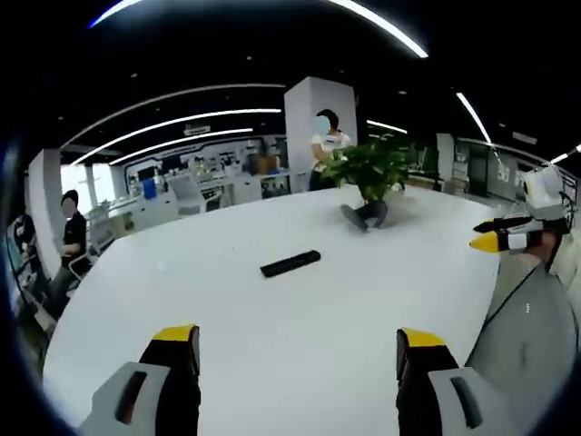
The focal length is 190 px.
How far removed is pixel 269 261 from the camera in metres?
0.479

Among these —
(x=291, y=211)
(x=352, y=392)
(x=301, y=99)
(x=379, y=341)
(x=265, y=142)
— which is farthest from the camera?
(x=265, y=142)

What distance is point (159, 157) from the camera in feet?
12.608

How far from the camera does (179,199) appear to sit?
6.084 ft

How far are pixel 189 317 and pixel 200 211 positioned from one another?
1.820 m

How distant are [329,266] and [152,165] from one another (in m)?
5.602

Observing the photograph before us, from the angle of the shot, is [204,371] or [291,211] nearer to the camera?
[204,371]

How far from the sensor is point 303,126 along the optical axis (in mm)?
2969

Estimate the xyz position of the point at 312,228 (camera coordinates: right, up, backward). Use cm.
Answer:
(4.1, 1.9, -66.2)

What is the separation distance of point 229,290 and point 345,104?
3572 millimetres

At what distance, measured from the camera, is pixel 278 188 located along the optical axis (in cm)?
334.7

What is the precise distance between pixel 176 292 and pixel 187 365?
384 mm

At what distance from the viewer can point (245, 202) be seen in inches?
104.60

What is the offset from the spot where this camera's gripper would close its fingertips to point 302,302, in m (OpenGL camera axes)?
(0.006, -0.074, -0.211)

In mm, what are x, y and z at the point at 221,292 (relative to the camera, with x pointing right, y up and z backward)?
(-164, -123, -363)

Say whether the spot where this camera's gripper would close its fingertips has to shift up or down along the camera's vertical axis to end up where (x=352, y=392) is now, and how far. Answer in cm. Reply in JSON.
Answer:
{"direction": "down", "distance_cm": 14.1}

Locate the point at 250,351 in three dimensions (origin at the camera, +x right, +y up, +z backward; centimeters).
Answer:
(-7.4, -17.2, -23.5)

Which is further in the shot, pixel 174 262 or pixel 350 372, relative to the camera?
pixel 174 262

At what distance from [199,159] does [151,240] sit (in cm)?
471.0

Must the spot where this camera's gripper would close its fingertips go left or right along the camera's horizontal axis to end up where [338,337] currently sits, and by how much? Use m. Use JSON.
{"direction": "right", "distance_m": 0.058}

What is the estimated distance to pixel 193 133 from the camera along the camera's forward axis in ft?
13.364

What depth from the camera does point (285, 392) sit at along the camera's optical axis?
6.86 inches

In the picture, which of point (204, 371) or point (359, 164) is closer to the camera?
point (204, 371)

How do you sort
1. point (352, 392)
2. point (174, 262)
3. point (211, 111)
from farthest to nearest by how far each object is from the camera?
point (211, 111)
point (174, 262)
point (352, 392)

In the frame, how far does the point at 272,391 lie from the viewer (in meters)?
0.177

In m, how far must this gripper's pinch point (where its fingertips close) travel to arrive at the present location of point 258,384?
0.162

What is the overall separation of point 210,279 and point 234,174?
2970mm
